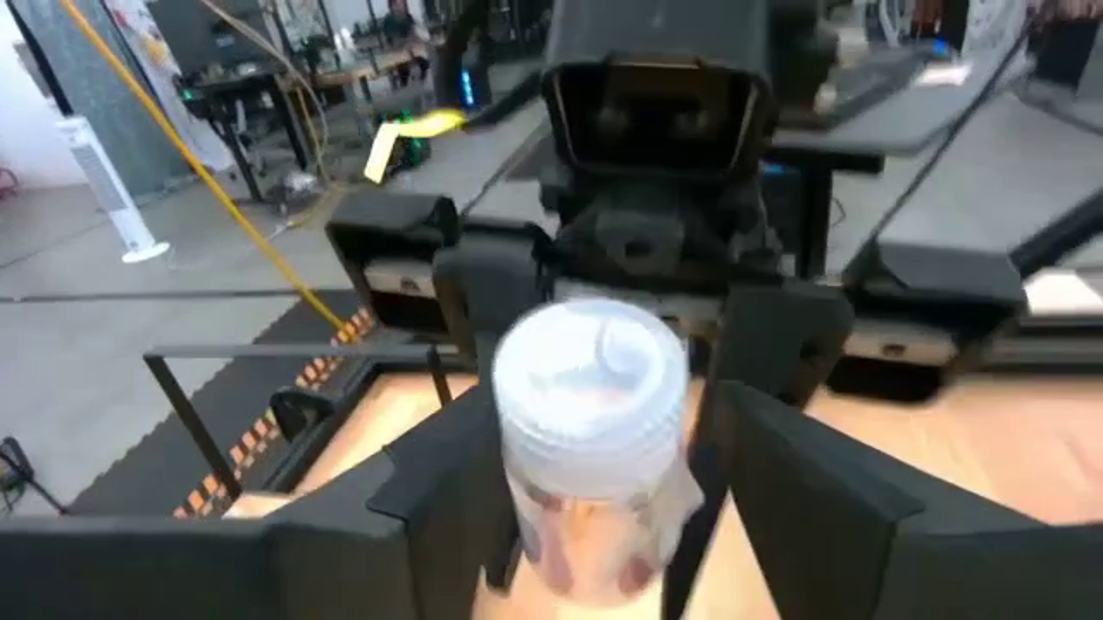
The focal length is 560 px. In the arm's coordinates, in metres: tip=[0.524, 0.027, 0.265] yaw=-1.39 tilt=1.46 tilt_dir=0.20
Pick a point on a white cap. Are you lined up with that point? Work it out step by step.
White cap: pixel (592, 367)
Going straight down, the gripper lands at: (607, 412)
Gap right in the image ≈ -0.002 m
Gap up in the image ≈ -0.014 m, after correcting for the viewing angle (in raw pixels, the point is above the landing spot)
Image right, in the arm's axes = (cos(yaw), sin(yaw)) = (cos(-1.39), sin(-1.39)) = (0.180, -0.984)
Image up, in the arm's axes = (-sin(yaw), cos(yaw)) = (0.984, 0.180)
Move = gap right · image right + gap up · image up = -0.002 · (0.180, -0.984) + (-0.014) · (0.984, 0.180) = (-0.014, -0.001) m
Goal = tip + move = (0.524, 0.027) + (-0.014, -0.001) = (0.510, 0.026) m
Length of the move = √((-0.014)² + (-0.001)²) = 0.014 m
Lined up (within 0.02 m)? 0.014 < 0.02, so yes
